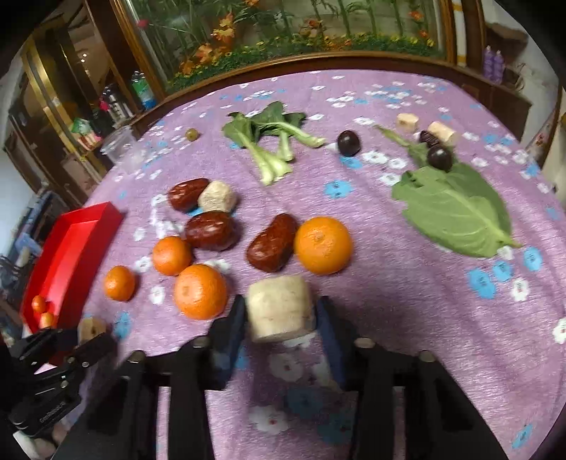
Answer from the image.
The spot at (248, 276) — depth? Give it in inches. 5.9 in.
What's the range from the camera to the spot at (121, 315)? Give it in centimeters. 15.7 cm.
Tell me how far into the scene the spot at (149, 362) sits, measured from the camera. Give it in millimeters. 65 mm.
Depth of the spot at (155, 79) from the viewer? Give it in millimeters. 928 mm.
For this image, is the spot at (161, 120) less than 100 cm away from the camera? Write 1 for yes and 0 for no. 1
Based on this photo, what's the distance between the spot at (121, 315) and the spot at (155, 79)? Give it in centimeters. 153.1 cm.
